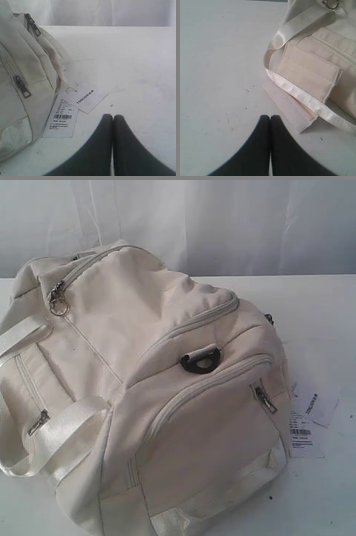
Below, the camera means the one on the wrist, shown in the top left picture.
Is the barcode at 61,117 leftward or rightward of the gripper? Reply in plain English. For the barcode at 61,117, it's left.
